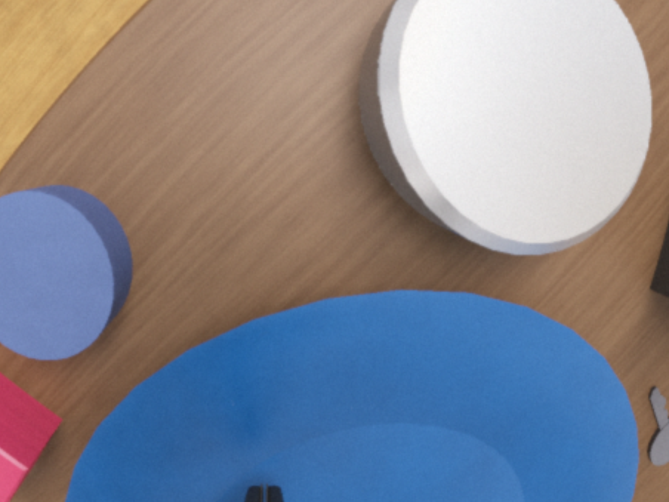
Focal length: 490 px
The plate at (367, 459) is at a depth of 6.4 inches.
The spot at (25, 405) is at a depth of 5.5 inches.
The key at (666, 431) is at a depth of 7.3 inches.
